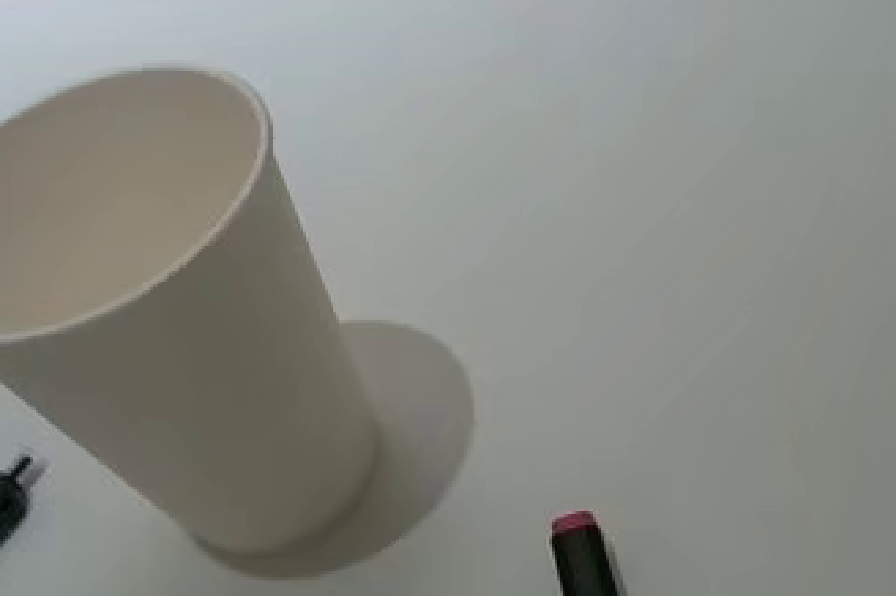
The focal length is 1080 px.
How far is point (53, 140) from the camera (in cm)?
26.4
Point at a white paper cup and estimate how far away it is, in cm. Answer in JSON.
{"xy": [107, 252], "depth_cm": 28.2}
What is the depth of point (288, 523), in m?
0.29
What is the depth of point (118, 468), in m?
0.26
